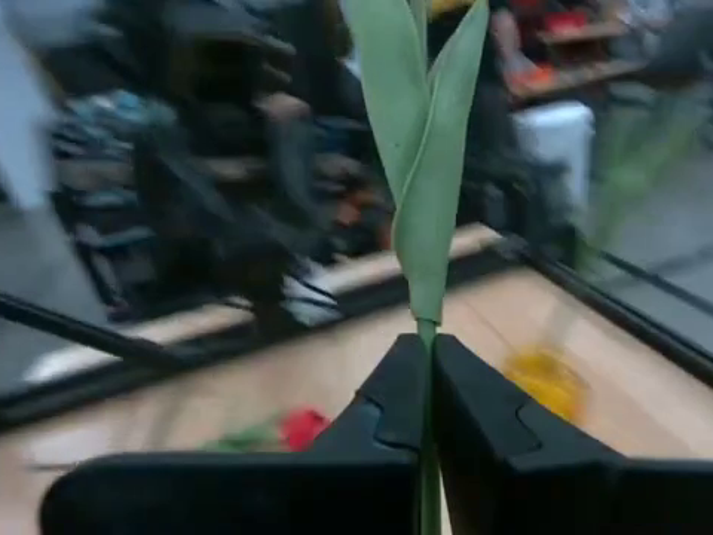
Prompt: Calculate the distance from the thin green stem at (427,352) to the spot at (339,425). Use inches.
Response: 1.3 in

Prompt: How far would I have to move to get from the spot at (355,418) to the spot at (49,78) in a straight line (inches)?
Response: 204.0 in

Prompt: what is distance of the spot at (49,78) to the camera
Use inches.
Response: 166.7 in

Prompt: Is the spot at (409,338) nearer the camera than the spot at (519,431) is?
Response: no

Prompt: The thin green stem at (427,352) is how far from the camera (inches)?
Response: 3.7 in

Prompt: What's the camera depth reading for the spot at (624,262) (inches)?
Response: 87.6 in

